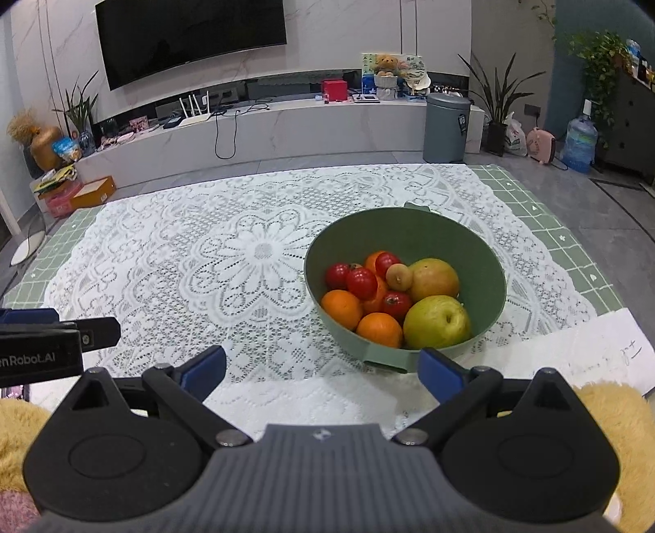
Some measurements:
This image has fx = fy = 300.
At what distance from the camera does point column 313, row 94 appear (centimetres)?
174.4 centimetres
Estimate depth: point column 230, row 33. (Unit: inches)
51.5 inches
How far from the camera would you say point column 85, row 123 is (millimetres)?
1515 millimetres
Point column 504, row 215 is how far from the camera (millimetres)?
479 millimetres
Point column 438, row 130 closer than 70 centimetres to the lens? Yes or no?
no
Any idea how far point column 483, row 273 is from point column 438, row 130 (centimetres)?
147.6 centimetres
